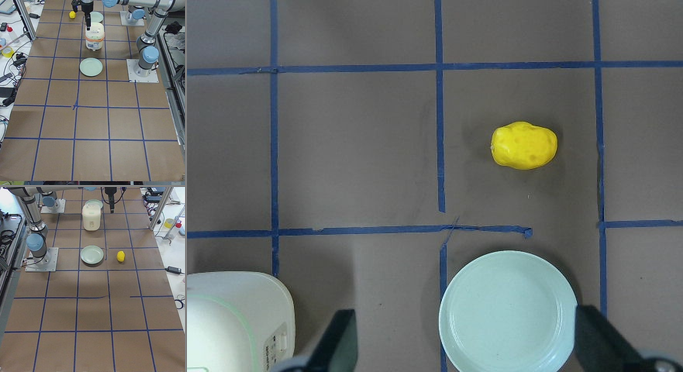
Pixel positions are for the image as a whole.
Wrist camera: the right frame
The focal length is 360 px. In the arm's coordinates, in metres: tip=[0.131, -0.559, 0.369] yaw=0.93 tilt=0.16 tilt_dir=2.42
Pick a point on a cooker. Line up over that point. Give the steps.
Cooker: pixel (233, 318)
Spot straight below the gripper: (443, 241)
Offset right in the image ≈ -0.220 m
Offset up in the image ≈ -0.061 m
Image right, in the arm's axes = (cos(yaw), sin(yaw)) = (cos(0.93), sin(0.93)) = (0.598, 0.802)
Image up, in the arm's axes = (-sin(yaw), cos(yaw)) = (-0.802, 0.598)
Move = offset right × image right + offset up × image up = -0.220 × (0.598, 0.802) + (-0.061) × (-0.802, 0.598) = (-0.083, -0.213) m
Target = tip + move = (0.131, -0.559) + (-0.083, -0.213) = (0.048, -0.772) m
Length of the move = √((-0.083)² + (-0.213)²) = 0.229 m
Lined up to begin with (within 0.02 m)? 0.229 ≥ 0.02, so no
